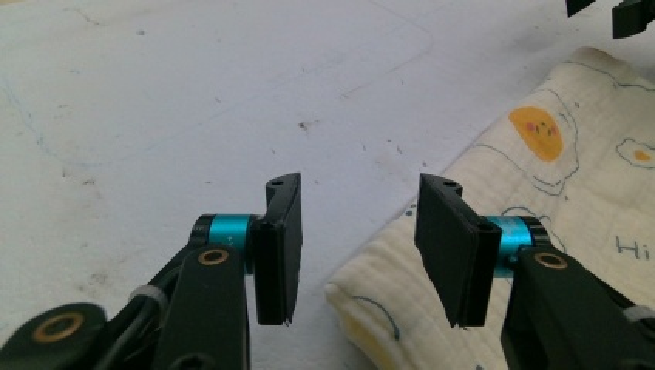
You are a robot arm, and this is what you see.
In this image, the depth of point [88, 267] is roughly 0.138 m.
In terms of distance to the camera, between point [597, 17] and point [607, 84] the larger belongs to point [597, 17].
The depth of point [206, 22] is 0.269 m.
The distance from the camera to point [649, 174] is 0.205 m.
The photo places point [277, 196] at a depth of 0.088 m.
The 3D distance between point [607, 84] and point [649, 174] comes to 0.070 m.
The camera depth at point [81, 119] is 0.190 m.
